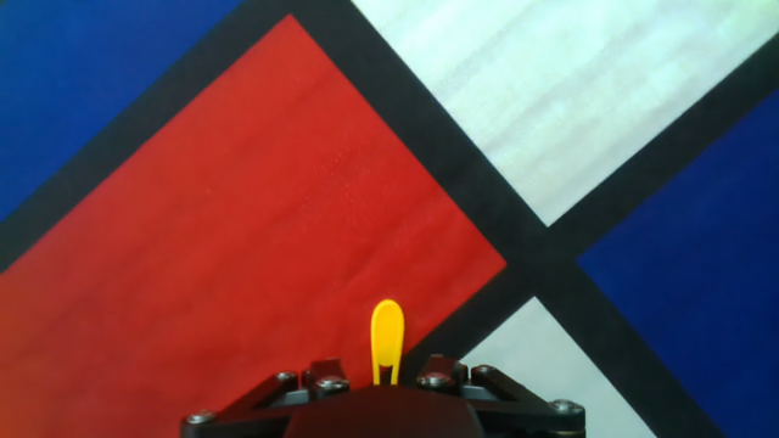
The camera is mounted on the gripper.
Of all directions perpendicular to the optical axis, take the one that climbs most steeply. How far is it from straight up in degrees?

87

